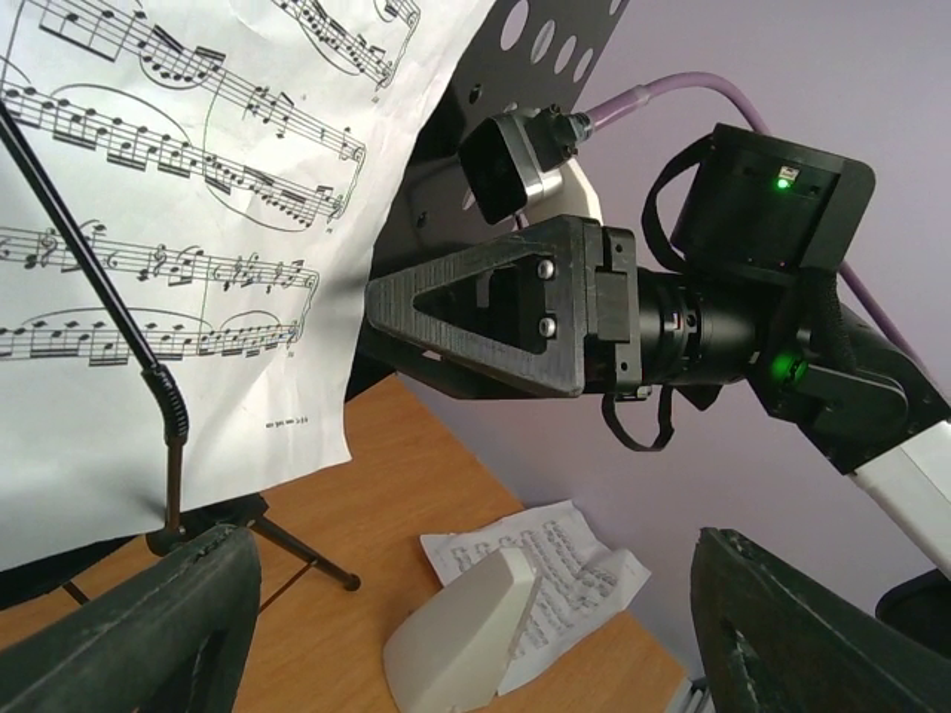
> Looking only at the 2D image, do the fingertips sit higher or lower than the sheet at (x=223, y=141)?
lower
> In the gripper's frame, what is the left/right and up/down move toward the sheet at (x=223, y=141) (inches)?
left 2.5 in, then up 2.2 in
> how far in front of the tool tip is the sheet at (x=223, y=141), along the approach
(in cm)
8.2 cm
